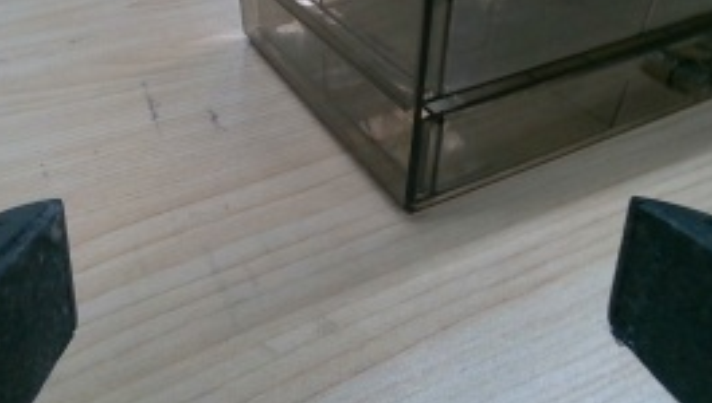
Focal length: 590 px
The 3D distance between point 114,186 and the drawer box at 514,28 comes to 130 millimeters.
The 3D distance between point 393,90 and point 321,28 comes to 44 millimeters.
The 3D distance between point 595,184 and point 678,339 comes to 111 millimeters.
The 3D distance between point 302,146 and point 605,398 comes to 116 millimeters.
Depth comparison of the drawer box at 514,28 and point 321,28: the farther is point 321,28.
Checking point 302,146 against point 393,90, the farther from the camera turns out to be point 302,146.
